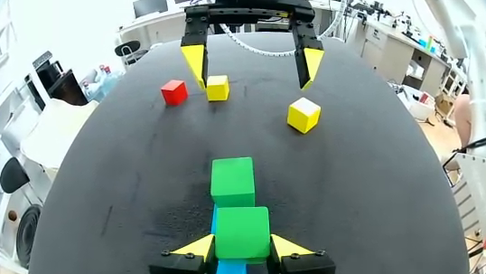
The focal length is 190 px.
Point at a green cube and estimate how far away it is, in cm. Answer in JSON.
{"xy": [242, 232], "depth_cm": 10.7}
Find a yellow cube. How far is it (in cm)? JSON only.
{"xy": [303, 113], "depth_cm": 21.7}
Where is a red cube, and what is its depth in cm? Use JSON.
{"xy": [173, 90], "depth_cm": 27.3}
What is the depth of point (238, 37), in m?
0.50
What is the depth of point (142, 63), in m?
0.46
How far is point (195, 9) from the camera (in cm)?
14.0
